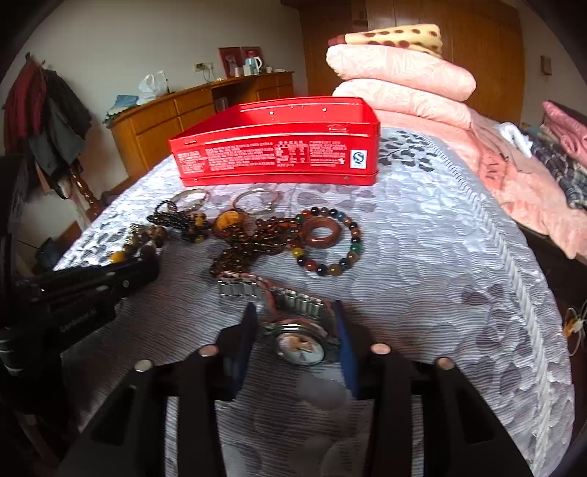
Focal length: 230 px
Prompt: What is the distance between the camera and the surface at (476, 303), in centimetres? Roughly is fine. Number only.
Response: 11

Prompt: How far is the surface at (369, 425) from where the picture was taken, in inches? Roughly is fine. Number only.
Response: 3

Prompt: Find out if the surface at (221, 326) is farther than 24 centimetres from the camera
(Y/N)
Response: N

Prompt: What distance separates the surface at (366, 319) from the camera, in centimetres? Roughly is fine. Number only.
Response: 12

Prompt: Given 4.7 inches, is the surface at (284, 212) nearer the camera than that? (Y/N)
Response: N

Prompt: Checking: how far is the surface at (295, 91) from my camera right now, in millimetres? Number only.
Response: 3166

